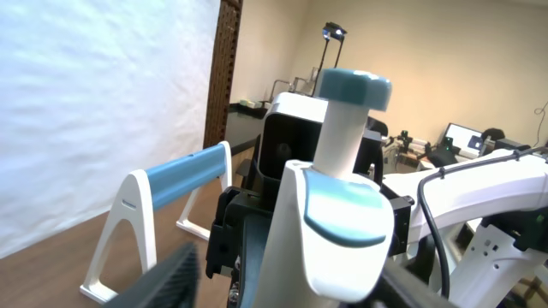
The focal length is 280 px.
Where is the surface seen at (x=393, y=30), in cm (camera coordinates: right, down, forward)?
(154.5, -154.1, 340.2)

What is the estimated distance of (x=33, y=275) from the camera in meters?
0.52

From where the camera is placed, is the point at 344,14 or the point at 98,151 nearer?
the point at 98,151

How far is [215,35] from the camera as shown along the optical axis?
1.04 m

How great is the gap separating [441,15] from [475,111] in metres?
1.21

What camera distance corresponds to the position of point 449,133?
128.07 inches

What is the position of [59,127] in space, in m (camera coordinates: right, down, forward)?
(-0.437, -0.059, 0.576)

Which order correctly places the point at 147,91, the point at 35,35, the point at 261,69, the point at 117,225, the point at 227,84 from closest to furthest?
the point at 117,225, the point at 35,35, the point at 147,91, the point at 227,84, the point at 261,69

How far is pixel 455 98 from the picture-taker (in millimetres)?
3353

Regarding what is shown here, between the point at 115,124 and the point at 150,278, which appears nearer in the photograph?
the point at 150,278

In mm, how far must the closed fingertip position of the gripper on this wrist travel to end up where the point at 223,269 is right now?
105

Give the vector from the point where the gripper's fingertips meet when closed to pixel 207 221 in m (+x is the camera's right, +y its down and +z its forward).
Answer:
(-0.183, 0.164, 0.744)

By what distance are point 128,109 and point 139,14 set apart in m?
0.24

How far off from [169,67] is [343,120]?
869 mm

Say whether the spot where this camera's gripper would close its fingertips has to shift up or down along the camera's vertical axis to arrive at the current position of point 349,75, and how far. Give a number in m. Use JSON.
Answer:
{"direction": "up", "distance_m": 0.057}

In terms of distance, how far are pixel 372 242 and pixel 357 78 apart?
4.3 centimetres

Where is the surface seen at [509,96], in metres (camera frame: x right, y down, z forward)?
(2.806, -0.686, 3.195)

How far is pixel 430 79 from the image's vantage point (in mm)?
3388

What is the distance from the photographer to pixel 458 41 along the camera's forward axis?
3.24 metres

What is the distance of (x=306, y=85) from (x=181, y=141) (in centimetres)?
276.6

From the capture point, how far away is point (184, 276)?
0.09 metres

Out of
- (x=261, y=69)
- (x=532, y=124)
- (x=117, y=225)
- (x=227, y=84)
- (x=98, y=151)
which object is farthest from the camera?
(x=532, y=124)

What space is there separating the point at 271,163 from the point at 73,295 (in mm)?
557

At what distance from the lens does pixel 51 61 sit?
1.738 ft

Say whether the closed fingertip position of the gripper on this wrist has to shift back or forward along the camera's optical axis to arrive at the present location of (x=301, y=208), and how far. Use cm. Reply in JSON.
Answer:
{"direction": "back", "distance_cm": 2.1}

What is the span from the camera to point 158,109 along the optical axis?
85.0 centimetres

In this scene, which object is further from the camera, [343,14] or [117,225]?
[343,14]
